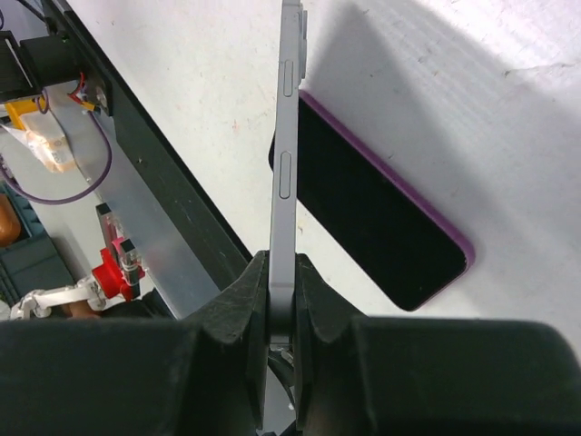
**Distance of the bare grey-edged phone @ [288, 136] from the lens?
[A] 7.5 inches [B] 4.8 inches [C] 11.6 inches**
B

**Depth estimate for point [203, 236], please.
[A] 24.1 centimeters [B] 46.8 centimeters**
B

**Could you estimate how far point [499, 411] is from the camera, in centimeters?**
2.9 centimeters

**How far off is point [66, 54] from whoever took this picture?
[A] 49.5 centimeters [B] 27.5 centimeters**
A

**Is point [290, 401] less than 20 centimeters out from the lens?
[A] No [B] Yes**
A

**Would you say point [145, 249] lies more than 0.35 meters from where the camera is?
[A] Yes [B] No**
A

